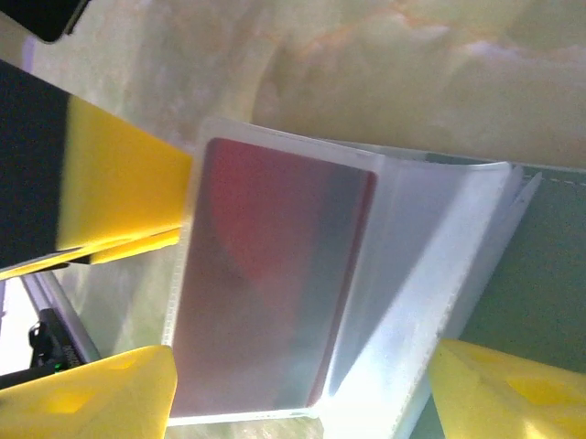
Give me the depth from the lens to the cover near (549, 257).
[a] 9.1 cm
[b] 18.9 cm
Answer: [a]
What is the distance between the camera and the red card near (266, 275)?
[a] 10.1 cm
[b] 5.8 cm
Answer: [a]
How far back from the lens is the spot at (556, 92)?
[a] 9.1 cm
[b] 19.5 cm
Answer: [a]
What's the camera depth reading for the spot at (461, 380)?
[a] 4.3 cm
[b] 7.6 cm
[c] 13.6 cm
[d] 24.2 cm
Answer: [b]
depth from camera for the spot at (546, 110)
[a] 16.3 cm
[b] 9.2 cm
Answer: [b]
